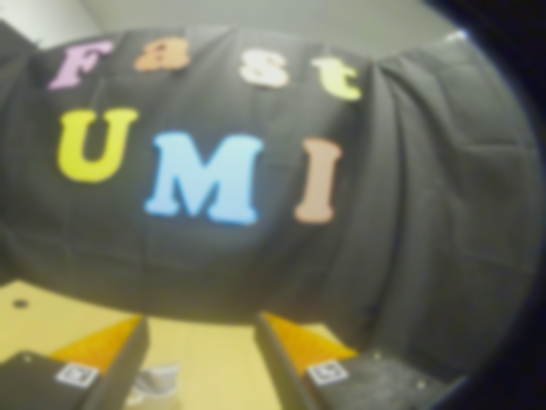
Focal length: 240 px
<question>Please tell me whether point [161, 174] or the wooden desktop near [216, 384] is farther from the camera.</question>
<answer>point [161, 174]</answer>
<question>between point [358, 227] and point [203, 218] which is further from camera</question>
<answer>point [358, 227]</answer>
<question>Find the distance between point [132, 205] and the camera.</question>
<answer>25.1 inches</answer>
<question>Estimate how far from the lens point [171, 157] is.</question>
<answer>26.7 inches</answer>
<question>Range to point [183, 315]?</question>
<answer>25.2 inches</answer>
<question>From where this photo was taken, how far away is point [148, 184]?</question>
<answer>25.8 inches</answer>
